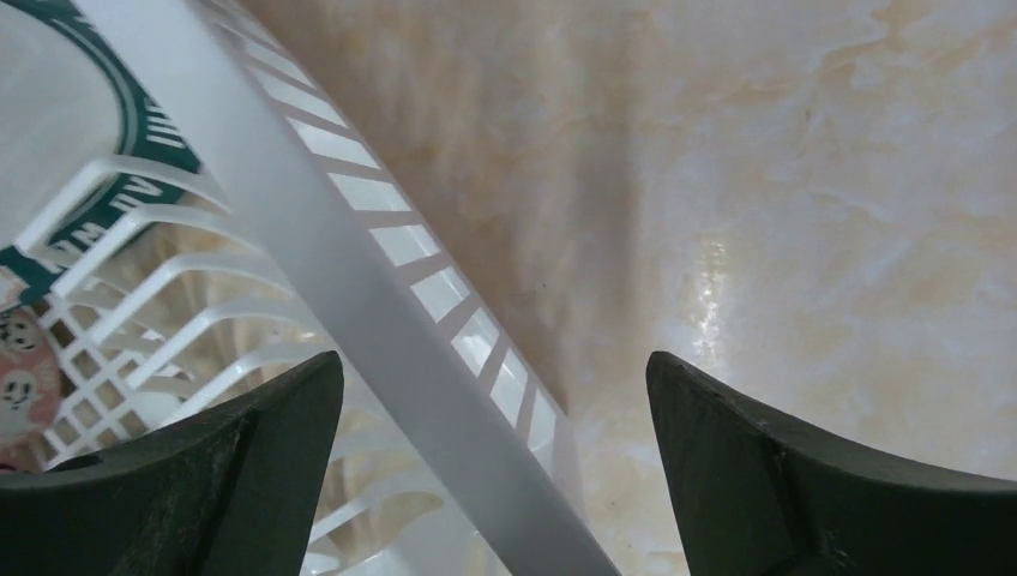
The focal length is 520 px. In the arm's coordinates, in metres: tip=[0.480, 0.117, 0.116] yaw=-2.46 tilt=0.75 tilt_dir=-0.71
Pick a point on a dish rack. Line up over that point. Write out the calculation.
Dish rack: at (319, 231)
Where the gripper would land: (495, 363)
Offset right in the picture: about -0.023 m
Offset up in the picture: about 0.038 m
Picture right, in the arm's axes = (cos(yaw), sin(yaw)) = (cos(-2.46), sin(-2.46)) = (-0.777, -0.630)
Picture up, in the arm's axes = (-sin(yaw), cos(yaw)) = (0.630, -0.777)
Move = offset right * picture right + offset up * picture up = -0.023 * (-0.777, -0.630) + 0.038 * (0.630, -0.777) = (0.042, -0.015) m
Target = tip + move = (0.480, 0.117) + (0.042, -0.015) = (0.522, 0.102) m
Distance to move = sqrt(0.042^2 + (-0.015)^2) = 0.045 m
Lined up before moving (within 0.02 m)? 0.045 >= 0.02, so no
